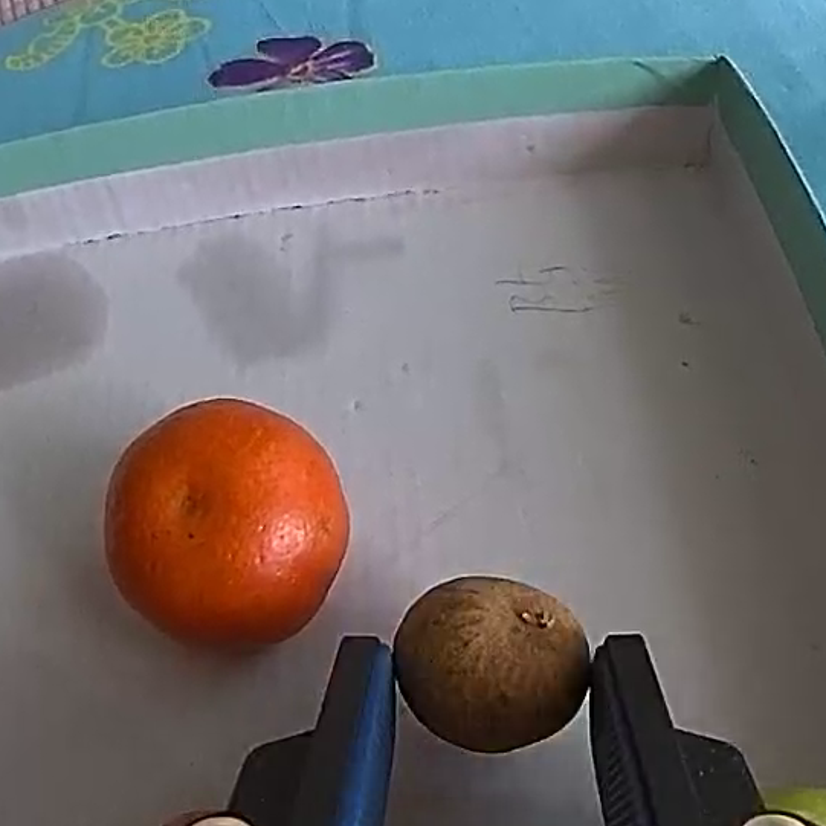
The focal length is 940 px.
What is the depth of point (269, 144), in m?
0.201
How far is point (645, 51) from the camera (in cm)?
24.7
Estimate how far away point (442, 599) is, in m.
0.124
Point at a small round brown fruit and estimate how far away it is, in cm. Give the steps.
Location: (489, 658)
Edges: (490, 577), (490, 753)
Span in the image = 753 − 577 = 176 px
Real span ≈ 2.3 cm
Depth = focal length × real span / span in the image = 940 × 2.3 / 176 = 12.3 cm
